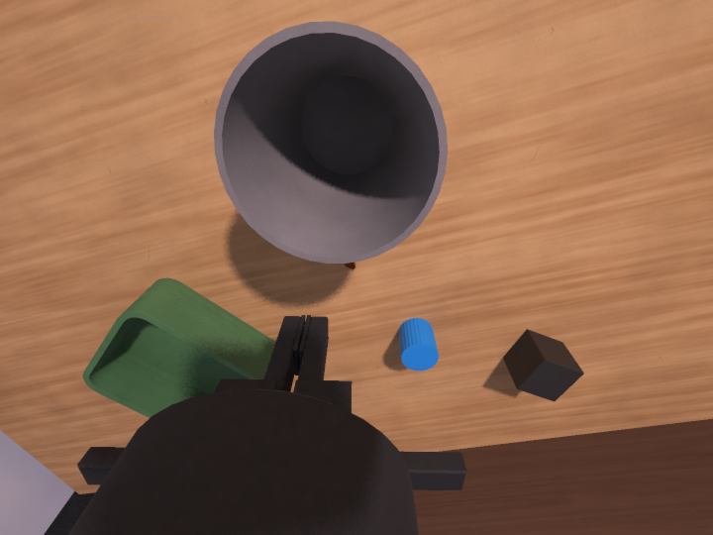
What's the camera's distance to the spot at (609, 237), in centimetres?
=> 23.8 centimetres
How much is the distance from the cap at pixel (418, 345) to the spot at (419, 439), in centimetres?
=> 16.3 centimetres
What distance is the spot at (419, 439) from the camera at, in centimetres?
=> 36.0 centimetres
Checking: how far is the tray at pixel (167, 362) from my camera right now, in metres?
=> 0.316 metres
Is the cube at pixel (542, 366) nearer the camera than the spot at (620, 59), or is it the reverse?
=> the spot at (620, 59)
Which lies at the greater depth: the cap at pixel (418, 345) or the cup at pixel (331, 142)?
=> the cap
